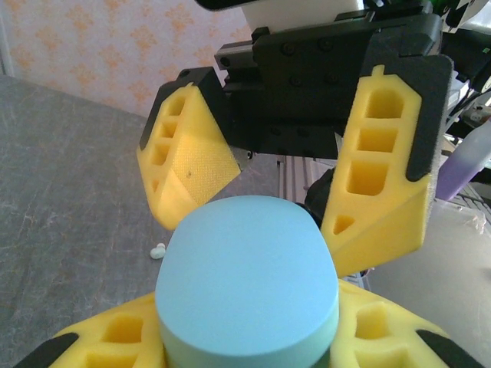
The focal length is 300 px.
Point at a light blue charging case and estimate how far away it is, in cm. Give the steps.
Location: (246, 290)
Opposite edges: (157, 282), (337, 282)
Apparent span = 337 - 157 = 180 px
Actual span: about 3.9 cm
Depth = focal length * actual span / apparent span = 300 * 3.9 / 180 = 6.5 cm
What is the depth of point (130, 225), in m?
0.46
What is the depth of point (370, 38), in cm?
10.2
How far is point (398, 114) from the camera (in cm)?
9.3
